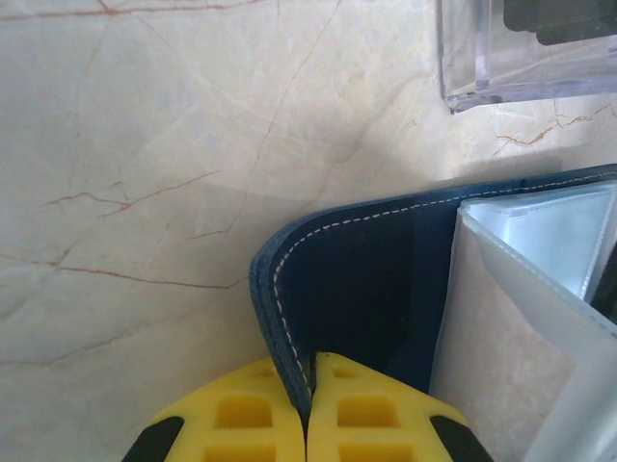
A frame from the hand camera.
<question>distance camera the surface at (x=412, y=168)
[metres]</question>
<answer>0.097 m from the camera.</answer>
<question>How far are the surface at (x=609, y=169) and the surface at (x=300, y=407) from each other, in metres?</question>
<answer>My estimate is 0.140 m.</answer>
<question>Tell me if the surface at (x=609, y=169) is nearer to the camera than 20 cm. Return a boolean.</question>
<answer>true</answer>
